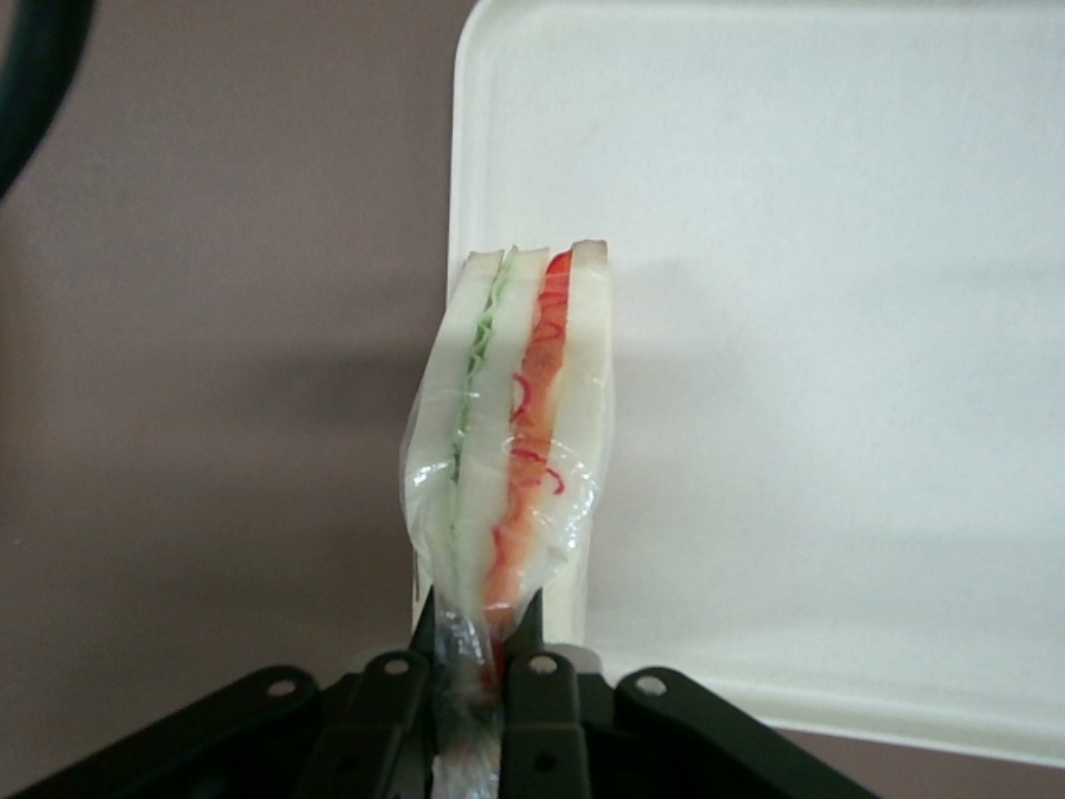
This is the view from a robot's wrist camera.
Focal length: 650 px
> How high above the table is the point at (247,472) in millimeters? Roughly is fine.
0 millimeters
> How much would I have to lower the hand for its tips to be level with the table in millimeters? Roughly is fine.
95 millimeters
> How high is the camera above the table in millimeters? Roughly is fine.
242 millimeters
